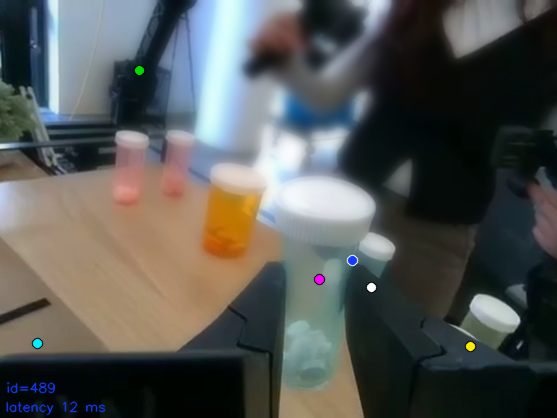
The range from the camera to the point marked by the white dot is 0.085 meters.
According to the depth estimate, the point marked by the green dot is 0.866 meters from the camera.
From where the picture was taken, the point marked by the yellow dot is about 0.060 meters away.
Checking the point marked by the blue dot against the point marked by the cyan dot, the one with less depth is the point marked by the blue dot.
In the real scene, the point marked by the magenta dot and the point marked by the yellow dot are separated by 0.043 meters, point to point.
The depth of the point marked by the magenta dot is 0.097 meters.
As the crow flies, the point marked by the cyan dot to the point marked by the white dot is 0.416 meters.
